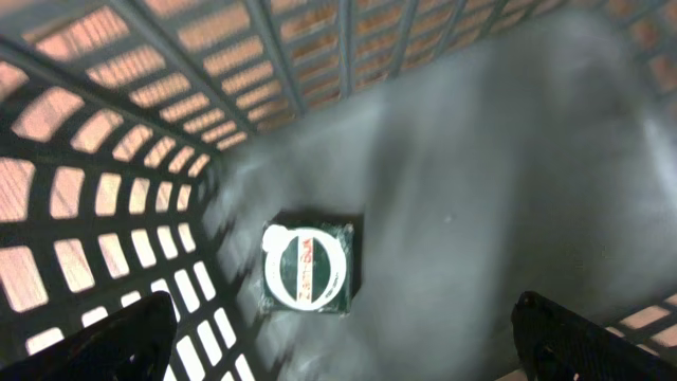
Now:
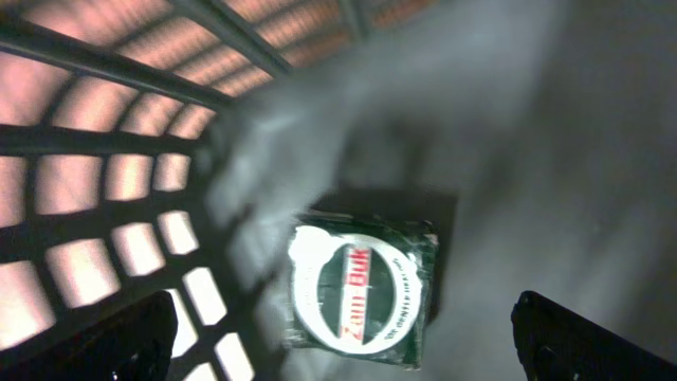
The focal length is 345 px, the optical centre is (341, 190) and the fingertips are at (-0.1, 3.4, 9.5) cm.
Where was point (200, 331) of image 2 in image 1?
[202, 301]
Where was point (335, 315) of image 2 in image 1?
[293, 285]
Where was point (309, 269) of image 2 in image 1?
[274, 255]
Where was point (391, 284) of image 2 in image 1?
[327, 259]
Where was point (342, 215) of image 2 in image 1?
[293, 219]
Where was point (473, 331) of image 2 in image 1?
[384, 294]
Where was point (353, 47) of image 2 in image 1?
[296, 120]
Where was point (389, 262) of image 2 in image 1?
[325, 245]
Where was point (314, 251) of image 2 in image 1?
[278, 243]
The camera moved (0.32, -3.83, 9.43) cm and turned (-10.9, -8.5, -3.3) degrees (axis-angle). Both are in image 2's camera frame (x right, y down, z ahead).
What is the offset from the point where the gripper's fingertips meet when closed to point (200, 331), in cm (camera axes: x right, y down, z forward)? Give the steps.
Same point in image 1: (202, 301)
Lens distortion: small
With the camera's turn undone = (202, 301) rotated by (10.9, 8.5, 3.3) degrees = (259, 223)
Shift in y = 223 − 331 = -108 px
Pixels from centre = 223 − 190 = 33 px
Depth = (focal length × move down − pixels from centre × move ahead) / shift = (345 × (-3.83) − 33 × 9.43) / (-108) = (-1321.35 − 311.19) / (-108) = -1632.54 / (-108) = 15.1 cm
Right of the camera = (x − centre x) × depth / focal length = (200 − 341) × 15.1 / 345 = -6.2 cm
Down from the camera = (y − centre y) × depth / focal length = (331 − 190) × 15.1 / 345 = 6.2 cm
From the fingertips = (right, down, depth) − fingertips = (-6.2, 6.2, 15.1) − (-0.1, 3.4, 9.5) = (-6.1, 2.8, 5.6) cm
Would closing now pinch that exact spot? no
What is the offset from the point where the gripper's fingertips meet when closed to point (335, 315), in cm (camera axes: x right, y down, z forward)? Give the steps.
Same point in image 1: (293, 285)
Lens distortion: small
With the camera's turn undone = (293, 285) rotated by (10.9, 8.5, 3.3) degrees = (342, 215)
Shift in y = 215 − 315 = -100 px
Pixels from centre = 215 − 190 = 25 px
Depth = (focal length × move down − pixels from centre × move ahead) / shift = (345 × (-3.83) − 25 × 9.43) / (-100) = (-1321.35 − 235.75) / (-100) = -1557.1 / (-100) = 15.6 cm
Right of the camera = (x − centre x) × depth / focal length = (335 − 341) × 15.6 / 345 = -0.3 cm
Down from the camera = (y − centre y) × depth / focal length = (315 − 190) × 15.6 / 345 = 5.7 cm
From the fingertips = (right, down, depth) − fingertips = (-0.3, 5.7, 15.6) − (-0.1, 3.4, 9.5) = (-0.2, 2.3, 6.1) cm
Would closing now pinch that exact spot? no
